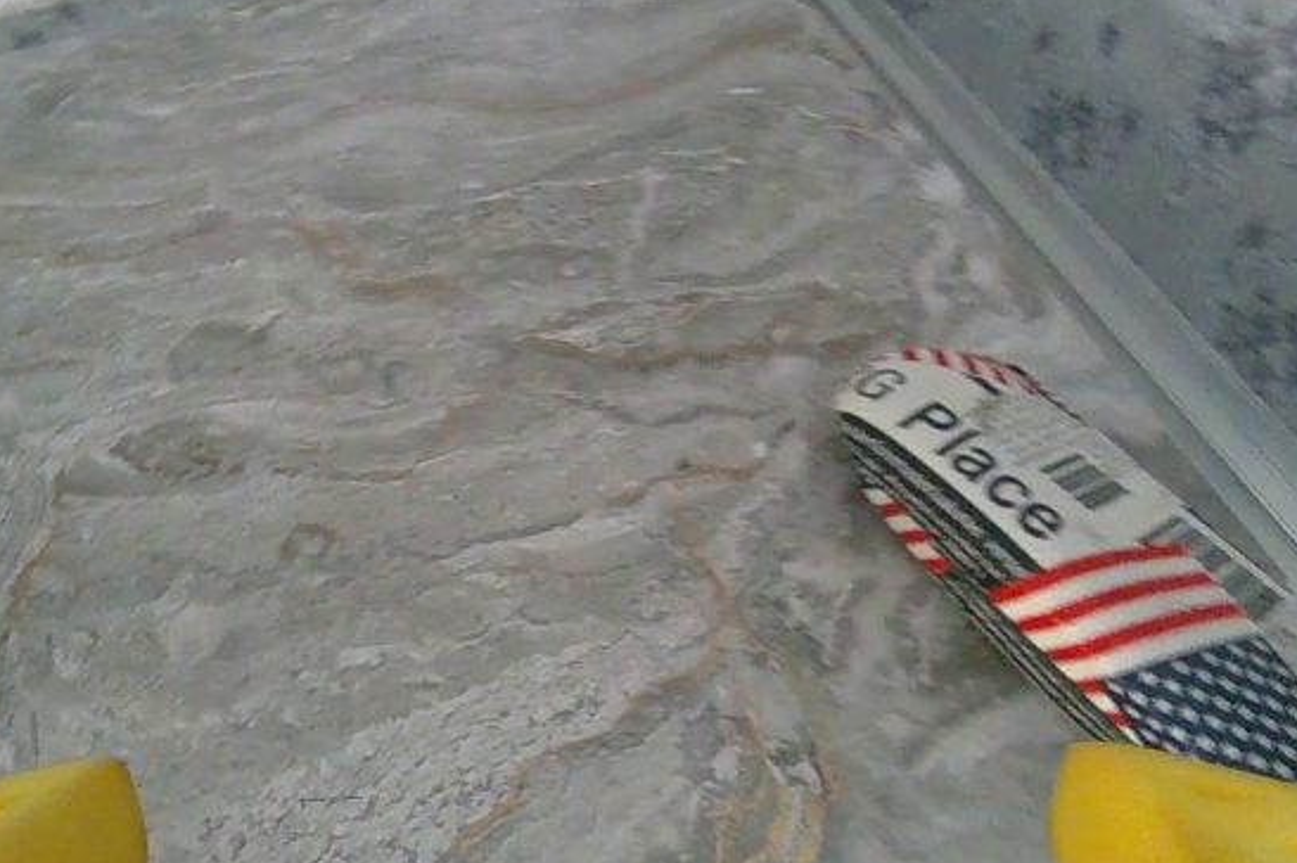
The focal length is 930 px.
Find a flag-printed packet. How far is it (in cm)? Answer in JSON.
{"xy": [1094, 589], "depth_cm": 18.9}
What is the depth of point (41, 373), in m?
0.279
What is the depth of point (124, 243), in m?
0.308
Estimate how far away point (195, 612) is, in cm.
23.5
